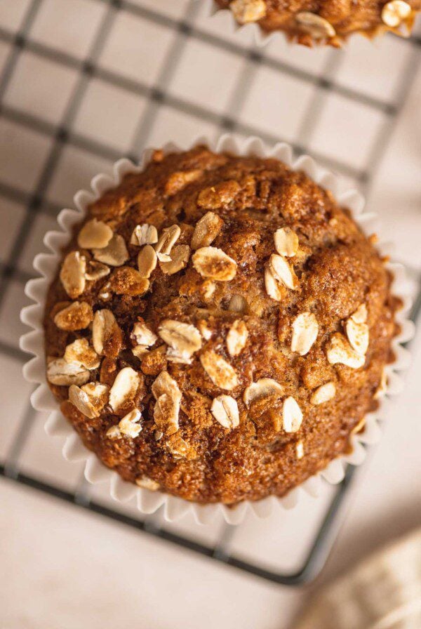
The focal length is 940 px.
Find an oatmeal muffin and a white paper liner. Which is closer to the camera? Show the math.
Oatmeal muffin: at (218, 328), depth ≈ 16.1 cm
White paper liner: at (71, 434), depth ≈ 18.3 cm
Depths: 16.1 < 18.3
Closer to the camera: oatmeal muffin
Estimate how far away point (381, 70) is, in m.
0.211
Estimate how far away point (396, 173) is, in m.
0.212
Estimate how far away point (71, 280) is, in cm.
17.0
